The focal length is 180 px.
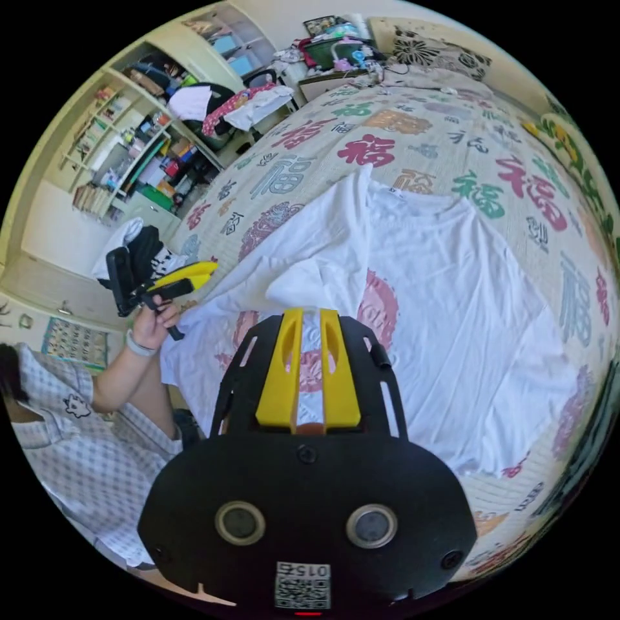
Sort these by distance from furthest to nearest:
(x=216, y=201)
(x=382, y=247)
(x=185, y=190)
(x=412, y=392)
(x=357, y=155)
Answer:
(x=185, y=190) > (x=216, y=201) > (x=357, y=155) > (x=382, y=247) > (x=412, y=392)

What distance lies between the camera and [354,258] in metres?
0.245

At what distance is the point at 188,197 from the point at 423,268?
291.0 cm

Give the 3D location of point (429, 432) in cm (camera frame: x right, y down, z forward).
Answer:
(14.0, 13.6, 15.7)

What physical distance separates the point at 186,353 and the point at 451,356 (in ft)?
1.576

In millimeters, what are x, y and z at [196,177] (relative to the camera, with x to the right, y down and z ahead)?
(-1391, -1688, 1626)

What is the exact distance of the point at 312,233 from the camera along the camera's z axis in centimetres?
28.5

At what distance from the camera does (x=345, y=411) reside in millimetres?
61

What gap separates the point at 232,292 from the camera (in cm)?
30.8

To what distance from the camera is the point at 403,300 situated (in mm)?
206

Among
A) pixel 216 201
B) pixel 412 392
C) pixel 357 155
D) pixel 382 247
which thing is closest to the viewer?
pixel 412 392

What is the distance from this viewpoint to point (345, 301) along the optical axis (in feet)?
0.775

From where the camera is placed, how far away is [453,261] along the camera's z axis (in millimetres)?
188

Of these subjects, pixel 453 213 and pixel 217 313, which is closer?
pixel 453 213

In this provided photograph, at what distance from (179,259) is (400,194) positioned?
586mm

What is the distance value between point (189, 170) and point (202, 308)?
2.421 m

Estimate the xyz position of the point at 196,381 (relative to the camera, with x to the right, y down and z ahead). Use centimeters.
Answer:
(-23.2, 13.8, 32.2)

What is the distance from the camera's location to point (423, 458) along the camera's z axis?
40mm

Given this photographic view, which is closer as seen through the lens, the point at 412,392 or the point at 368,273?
the point at 412,392

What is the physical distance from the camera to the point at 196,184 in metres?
1.784

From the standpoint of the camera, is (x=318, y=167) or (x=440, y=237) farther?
(x=318, y=167)

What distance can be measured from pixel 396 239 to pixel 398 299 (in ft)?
0.291

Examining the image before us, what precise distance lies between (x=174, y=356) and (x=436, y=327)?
525 millimetres
